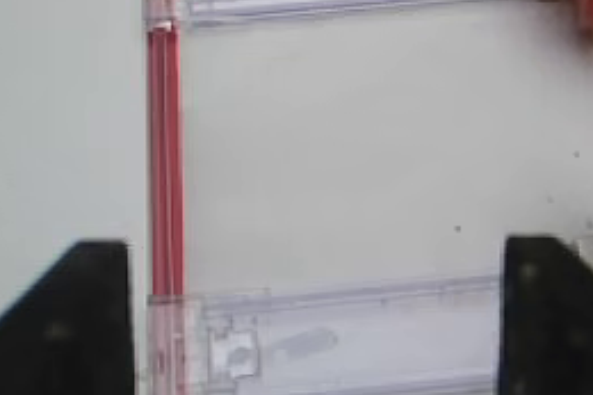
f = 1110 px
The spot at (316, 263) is 0.0 inches above the tabletop.
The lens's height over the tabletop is 12.9 inches.
